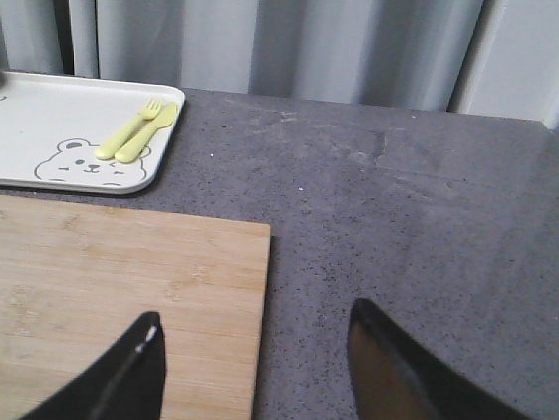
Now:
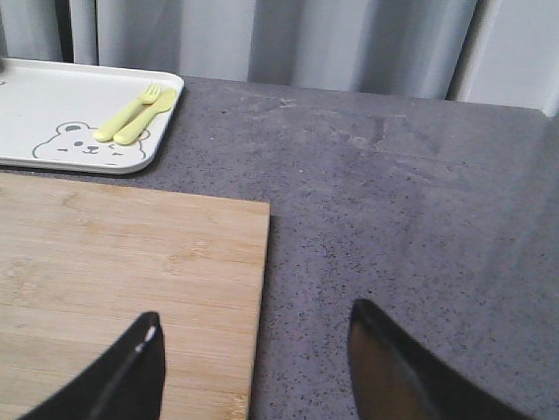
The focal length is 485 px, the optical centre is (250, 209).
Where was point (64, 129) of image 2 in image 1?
[65, 147]
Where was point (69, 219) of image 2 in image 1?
[71, 243]
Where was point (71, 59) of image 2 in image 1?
[72, 72]
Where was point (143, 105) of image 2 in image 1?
[144, 120]
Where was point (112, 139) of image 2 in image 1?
[113, 157]
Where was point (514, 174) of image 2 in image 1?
[514, 190]
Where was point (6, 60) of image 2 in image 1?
[7, 74]
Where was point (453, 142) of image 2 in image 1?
[454, 157]
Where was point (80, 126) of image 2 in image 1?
[81, 144]
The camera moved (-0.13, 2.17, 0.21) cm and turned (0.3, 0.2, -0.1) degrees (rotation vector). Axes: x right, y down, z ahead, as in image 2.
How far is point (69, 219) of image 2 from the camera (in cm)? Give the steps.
Same point in image 1: (71, 243)
Lens distortion: small
Without the rotation = (71, 243) rotated by (-0.3, -0.2, 0.1) degrees = (69, 245)
Parallax in y = 245 − 219 = 26 px
Pixels from centre = 245 − 209 = 36 px
Depth = (focal length × move down − pixels from centre × move ahead) / parallax = (485 × 2.17 − 36 × 0.21) / 26 = (1052.45 − 7.56) / 26 = 1044.89 / 26 = 40.2 cm
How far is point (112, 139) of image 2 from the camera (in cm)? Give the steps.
Same point in image 1: (113, 157)
Lens distortion: small
Without the rotation = (113, 157) rotated by (-0.3, -0.2, 0.1) degrees = (111, 159)
Parallax in y = 159 − 139 = 20 px
Pixels from centre = 159 − 209 = -50 px
Depth = (focal length × move down − pixels from centre × move ahead) / parallax = (485 × 2.17 − (-50) × 0.21) / 20 = (1052.45 − (-10.5)) / 20 = 1062.95 / 20 = 53.1 cm
